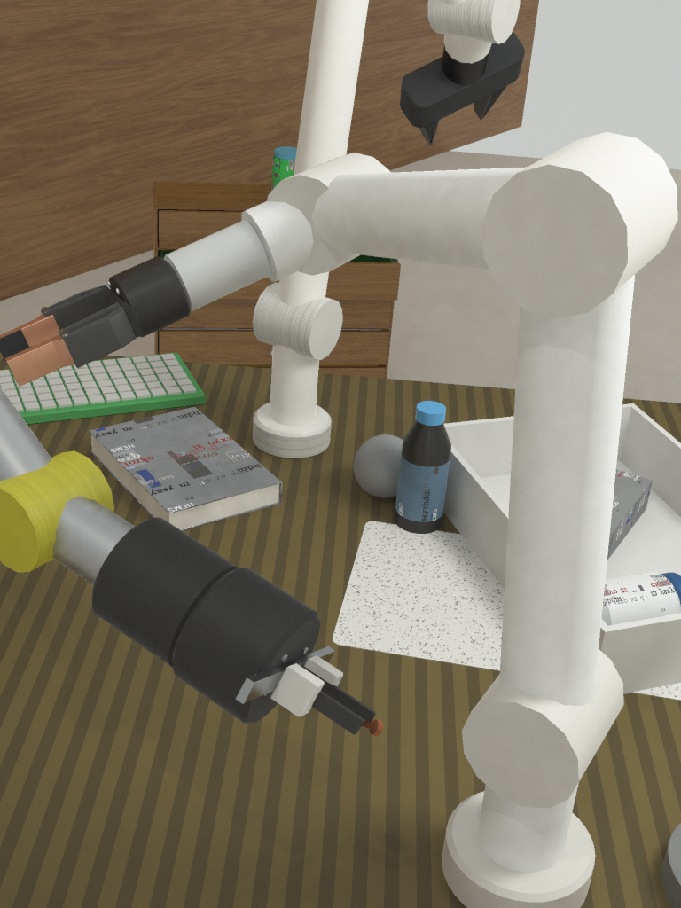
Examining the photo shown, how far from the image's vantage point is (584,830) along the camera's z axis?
0.892 meters

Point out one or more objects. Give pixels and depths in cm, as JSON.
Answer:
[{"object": "ball", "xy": [379, 465], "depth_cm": 130.8}, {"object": "bottle", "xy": [424, 471], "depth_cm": 125.3}]

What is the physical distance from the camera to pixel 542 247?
64.5 cm

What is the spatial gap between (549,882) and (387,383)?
0.855 metres

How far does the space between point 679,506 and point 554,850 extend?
0.591 m

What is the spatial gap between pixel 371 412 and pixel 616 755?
2.045ft

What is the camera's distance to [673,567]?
126.2cm

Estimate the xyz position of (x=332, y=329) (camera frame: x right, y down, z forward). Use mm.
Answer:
(-8, -139, 1369)

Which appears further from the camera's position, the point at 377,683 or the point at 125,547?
the point at 377,683

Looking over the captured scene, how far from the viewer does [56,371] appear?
1.528 metres

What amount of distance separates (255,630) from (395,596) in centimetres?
47.7

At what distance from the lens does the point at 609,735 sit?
1.036 m

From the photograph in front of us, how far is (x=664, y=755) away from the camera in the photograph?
1018 millimetres

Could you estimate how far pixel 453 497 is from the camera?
4.277ft

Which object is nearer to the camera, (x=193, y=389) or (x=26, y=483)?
(x=26, y=483)

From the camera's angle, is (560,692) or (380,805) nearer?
(560,692)

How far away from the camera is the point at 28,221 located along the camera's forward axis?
11.923ft

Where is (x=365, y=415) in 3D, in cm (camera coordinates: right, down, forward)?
(3.1, -4.8, 152.1)
